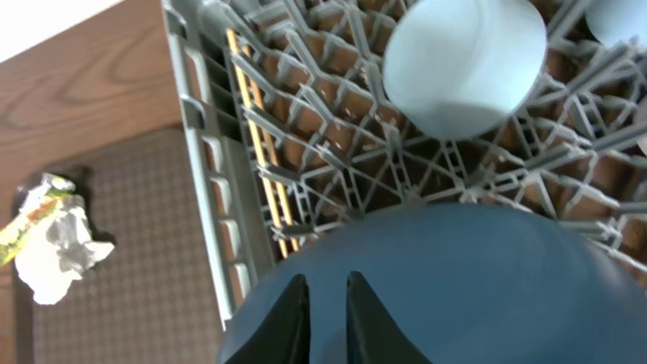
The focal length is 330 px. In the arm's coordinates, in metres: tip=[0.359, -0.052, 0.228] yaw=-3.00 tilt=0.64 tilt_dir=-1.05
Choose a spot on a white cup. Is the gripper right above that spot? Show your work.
White cup: pixel (466, 49)
Going straight down, the gripper lands at: (385, 253)
Error right in the image ≈ 0.065 m
Error up in the image ≈ 0.137 m
Image right, in the arm's axes = (cos(yaw), sin(yaw)) = (cos(-3.00), sin(-3.00)) = (-0.990, -0.141)
Image up, in the arm's axes = (-sin(yaw), cos(yaw)) = (0.141, -0.990)
Move = error right × image right + error up × image up = 0.065 × (-0.990, -0.141) + 0.137 × (0.141, -0.990) = (-0.045, -0.145) m
Target = tip + move = (0.359, -0.052) + (-0.045, -0.145) = (0.314, -0.197) m
Distance to move = √((-0.045)² + (-0.145)²) = 0.152 m
Lined up (within 0.02 m)? 0.152 ≥ 0.02, so no
